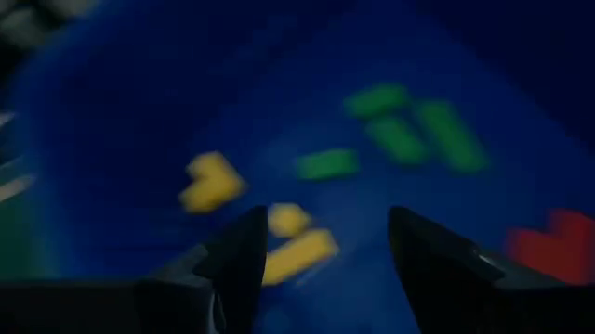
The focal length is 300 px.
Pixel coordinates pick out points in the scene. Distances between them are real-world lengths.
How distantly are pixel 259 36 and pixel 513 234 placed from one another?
35.9cm

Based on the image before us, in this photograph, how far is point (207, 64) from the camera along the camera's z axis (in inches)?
13.91

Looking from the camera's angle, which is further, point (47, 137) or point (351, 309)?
point (351, 309)

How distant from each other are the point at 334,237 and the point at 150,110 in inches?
10.37

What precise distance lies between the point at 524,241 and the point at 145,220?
0.371 metres

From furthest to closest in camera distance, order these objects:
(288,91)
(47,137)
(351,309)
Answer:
(288,91), (351,309), (47,137)

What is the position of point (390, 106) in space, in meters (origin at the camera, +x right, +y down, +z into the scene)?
(0.111, -0.076, 0.369)

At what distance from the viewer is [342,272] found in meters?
0.346

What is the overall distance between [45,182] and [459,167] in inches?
15.27

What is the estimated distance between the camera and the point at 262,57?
0.395 m

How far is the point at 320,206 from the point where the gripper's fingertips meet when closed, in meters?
0.267

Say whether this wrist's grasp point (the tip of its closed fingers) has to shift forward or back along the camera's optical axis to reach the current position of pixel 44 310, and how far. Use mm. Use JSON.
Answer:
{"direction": "back", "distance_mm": 74}

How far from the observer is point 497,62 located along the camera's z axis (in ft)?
1.111

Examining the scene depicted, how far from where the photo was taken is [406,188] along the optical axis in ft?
1.158

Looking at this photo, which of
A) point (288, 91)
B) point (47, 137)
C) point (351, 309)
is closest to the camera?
point (47, 137)

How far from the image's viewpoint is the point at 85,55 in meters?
0.272

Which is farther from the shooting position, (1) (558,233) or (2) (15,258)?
(2) (15,258)

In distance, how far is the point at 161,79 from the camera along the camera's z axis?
13.06 inches

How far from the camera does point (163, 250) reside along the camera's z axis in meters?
0.274

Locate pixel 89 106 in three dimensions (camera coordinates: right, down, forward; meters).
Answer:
(-0.210, -0.062, 0.299)

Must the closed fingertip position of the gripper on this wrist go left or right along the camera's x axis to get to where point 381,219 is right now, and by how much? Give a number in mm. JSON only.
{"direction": "right", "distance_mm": 85}

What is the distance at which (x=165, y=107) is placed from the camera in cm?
36.1

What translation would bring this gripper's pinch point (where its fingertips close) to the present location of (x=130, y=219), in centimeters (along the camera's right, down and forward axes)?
(-16.2, 2.8, 16.0)

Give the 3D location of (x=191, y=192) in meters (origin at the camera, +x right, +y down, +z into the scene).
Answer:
(-0.140, 0.032, 0.390)

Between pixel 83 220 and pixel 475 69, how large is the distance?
42.9cm

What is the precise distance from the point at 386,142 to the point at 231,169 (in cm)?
20.6

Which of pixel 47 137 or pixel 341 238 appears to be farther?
pixel 341 238
